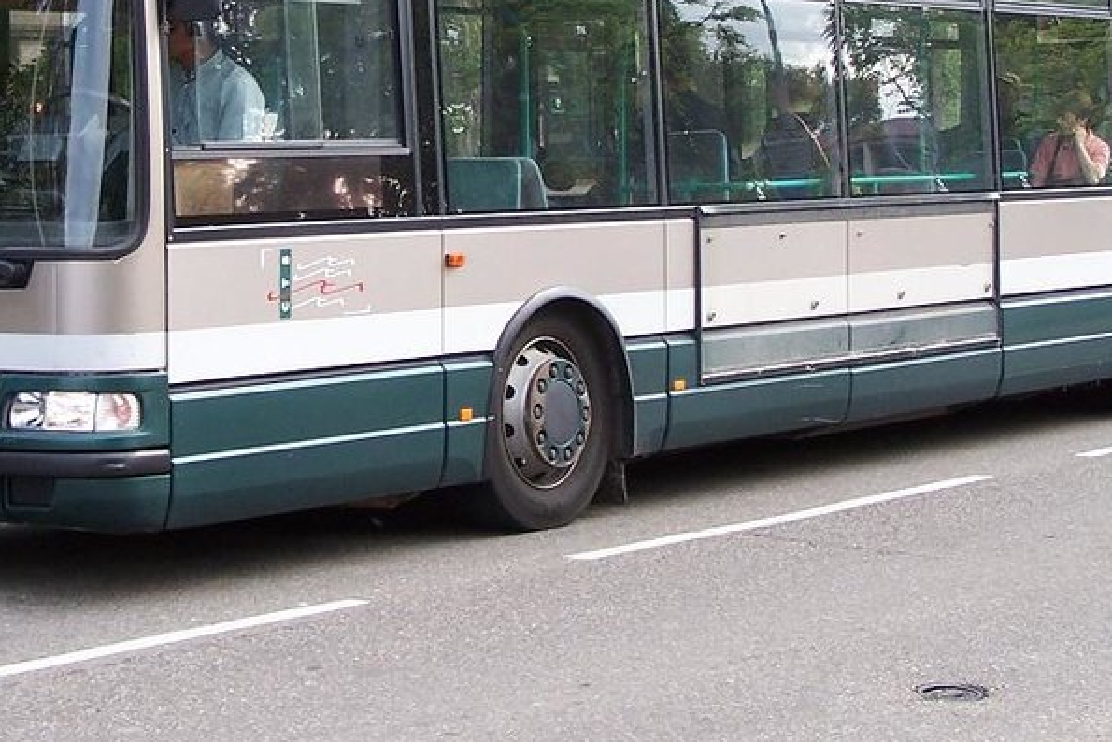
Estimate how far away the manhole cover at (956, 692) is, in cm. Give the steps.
Edges: (914, 690), (989, 690)
True span ≈ 23.6 cm
Span in the image = 989 − 914 = 75 px
Focal length ≈ 2360 px
Distance = focal length × true span ÷ span in the image = 2360 × 23.6 ÷ 75 = 742.6 cm
